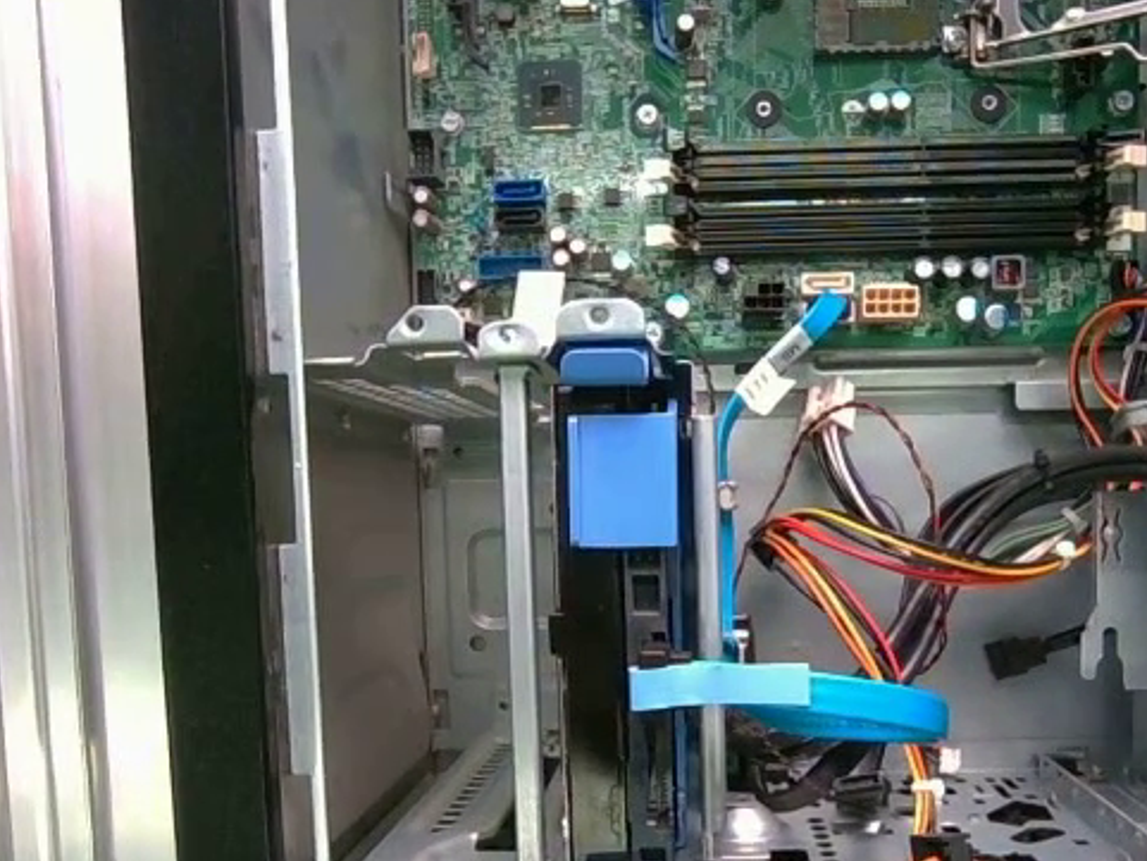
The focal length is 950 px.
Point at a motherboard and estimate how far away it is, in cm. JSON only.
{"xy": [730, 151], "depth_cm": 31.0}
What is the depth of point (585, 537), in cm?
18.6
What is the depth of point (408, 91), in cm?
31.6
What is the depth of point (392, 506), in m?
0.307
